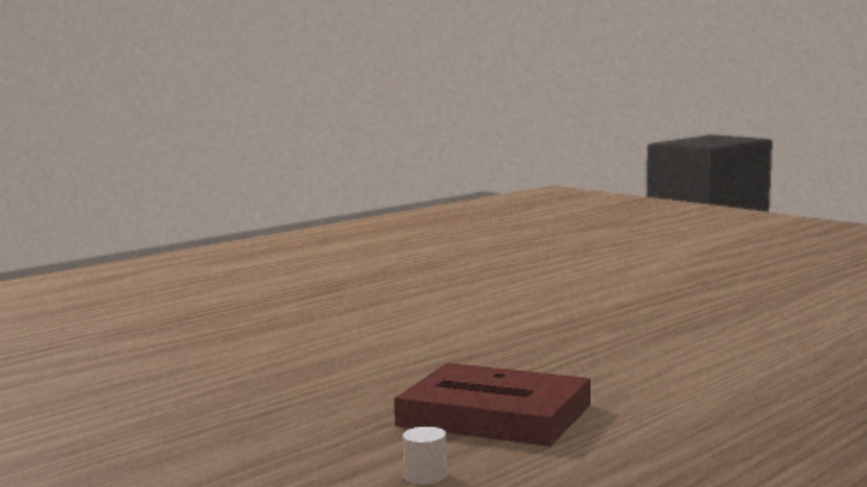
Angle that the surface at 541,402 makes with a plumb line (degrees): 89
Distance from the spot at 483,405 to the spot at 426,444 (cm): 5.5
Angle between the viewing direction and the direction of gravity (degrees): 79
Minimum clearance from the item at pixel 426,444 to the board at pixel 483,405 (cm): 3.6
